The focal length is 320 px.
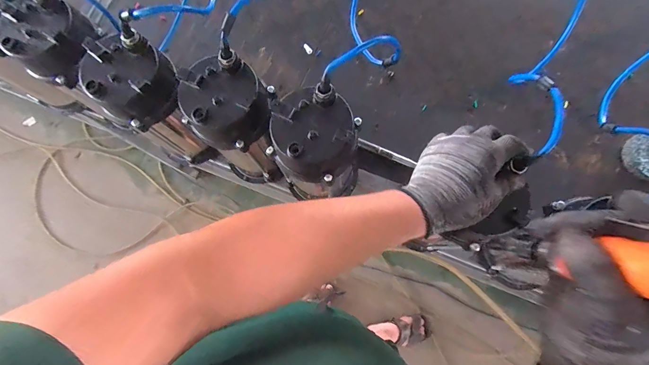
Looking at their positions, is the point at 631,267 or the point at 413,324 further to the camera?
the point at 413,324

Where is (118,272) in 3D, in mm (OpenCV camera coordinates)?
(-145, 64, 227)

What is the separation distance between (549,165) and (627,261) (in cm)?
52.1

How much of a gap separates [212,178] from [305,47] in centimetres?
92.2

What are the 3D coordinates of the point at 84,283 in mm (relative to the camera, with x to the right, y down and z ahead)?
(-166, 70, 222)

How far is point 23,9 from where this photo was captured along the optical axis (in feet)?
1.537

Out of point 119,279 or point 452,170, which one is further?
point 452,170

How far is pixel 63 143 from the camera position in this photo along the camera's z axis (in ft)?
4.791

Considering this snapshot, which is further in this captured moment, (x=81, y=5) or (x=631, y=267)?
(x=81, y=5)

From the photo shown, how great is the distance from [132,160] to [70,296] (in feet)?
5.035

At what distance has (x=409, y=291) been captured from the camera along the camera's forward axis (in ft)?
4.432

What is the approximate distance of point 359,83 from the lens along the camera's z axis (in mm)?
697

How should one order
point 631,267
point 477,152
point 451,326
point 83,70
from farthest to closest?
point 451,326 > point 83,70 > point 477,152 > point 631,267

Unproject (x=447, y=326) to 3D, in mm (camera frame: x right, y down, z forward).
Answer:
(477, 559, 1246)

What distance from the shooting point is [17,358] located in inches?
6.48

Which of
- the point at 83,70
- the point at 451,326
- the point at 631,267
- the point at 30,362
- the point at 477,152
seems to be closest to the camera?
the point at 30,362

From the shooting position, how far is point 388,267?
1399 millimetres

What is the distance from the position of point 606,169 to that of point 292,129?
0.666 m

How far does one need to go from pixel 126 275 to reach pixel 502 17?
2.961 feet

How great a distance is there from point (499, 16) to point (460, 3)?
98 millimetres

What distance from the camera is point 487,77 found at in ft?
2.310

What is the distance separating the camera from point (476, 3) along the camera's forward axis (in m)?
0.774

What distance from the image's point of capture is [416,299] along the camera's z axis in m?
1.335
